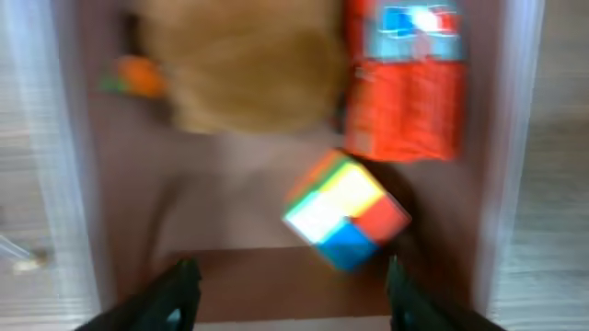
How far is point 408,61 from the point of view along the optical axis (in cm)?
13.5

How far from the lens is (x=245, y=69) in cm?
13.1

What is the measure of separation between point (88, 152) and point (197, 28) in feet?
0.302

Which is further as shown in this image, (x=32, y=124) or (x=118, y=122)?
(x=32, y=124)

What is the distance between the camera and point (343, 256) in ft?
0.571

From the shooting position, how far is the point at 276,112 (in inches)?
5.78

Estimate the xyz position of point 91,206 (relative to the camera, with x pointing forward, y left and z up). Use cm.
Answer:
(15.8, 10.9, -2.2)

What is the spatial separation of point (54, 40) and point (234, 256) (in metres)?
0.158

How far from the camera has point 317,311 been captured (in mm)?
156

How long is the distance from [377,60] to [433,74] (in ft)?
0.087

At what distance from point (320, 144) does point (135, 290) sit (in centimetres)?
14.9

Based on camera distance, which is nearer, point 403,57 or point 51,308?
point 403,57

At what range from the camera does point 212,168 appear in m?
0.211

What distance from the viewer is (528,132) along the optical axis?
21.7 centimetres

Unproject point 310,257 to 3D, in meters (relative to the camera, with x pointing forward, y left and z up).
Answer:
(0.208, -0.011, -0.064)

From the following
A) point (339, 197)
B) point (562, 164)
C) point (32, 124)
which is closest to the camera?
point (339, 197)

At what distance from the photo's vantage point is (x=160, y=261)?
0.685 feet

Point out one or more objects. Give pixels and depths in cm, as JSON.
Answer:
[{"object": "red packet", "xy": [410, 83], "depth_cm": 13.7}, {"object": "tan soft toy", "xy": [245, 63], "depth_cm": 13.0}]
